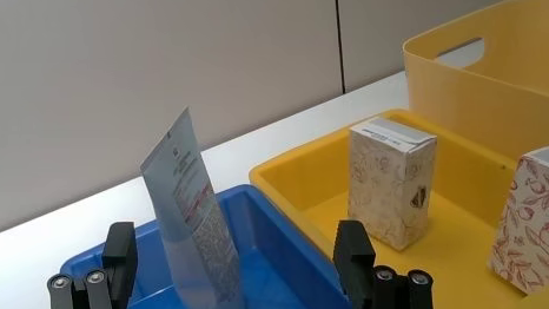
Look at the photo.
Say the depth of the beige box at column 391, row 155. [millimeters] Answer in a sentence.
Answer: The depth of the beige box at column 391, row 155 is 346 millimeters.
Teleop here, how wide is the beige box at column 391, row 155 so I can set the jaws, in millimeters? Answer in a sentence.
Answer: A grasp on the beige box at column 391, row 155 requires a jaw opening of about 64 millimeters.
From end to end, how long is the beige box at column 391, row 155, in millimeters? Answer in a sentence.
Answer: The maximum extent of the beige box at column 391, row 155 is roughly 99 millimeters.
